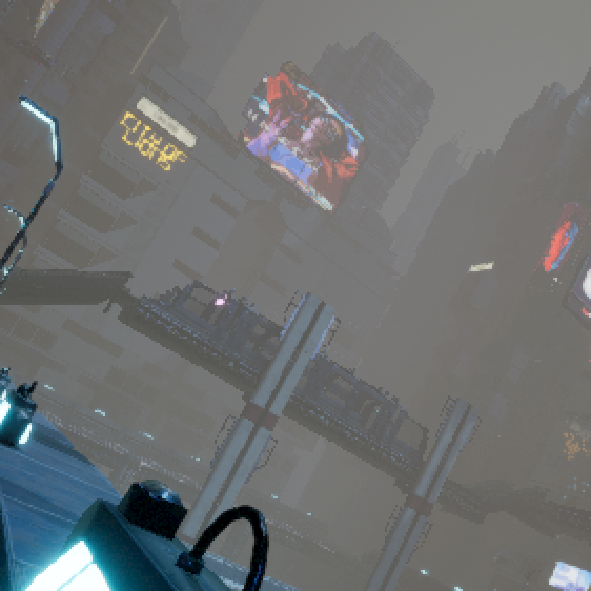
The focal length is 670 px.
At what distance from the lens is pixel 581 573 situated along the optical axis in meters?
62.3

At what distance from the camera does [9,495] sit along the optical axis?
3.85 m

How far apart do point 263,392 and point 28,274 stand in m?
14.2

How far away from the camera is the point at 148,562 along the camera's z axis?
1.32m

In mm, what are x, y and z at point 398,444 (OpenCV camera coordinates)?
(7633, 11014, 47695)

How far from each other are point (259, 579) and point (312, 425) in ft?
155

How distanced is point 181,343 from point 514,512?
110 feet

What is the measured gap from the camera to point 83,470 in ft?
23.4

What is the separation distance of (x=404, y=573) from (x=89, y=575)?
2734 inches

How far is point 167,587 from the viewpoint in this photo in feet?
3.85

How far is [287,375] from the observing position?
1722 inches

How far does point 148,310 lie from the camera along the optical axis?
41518 mm

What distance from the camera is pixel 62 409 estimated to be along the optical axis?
255ft

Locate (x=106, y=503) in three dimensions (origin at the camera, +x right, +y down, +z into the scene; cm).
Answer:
(-50, 57, 184)

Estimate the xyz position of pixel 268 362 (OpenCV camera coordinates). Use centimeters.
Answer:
(-152, 463, 4440)

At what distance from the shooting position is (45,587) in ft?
5.50
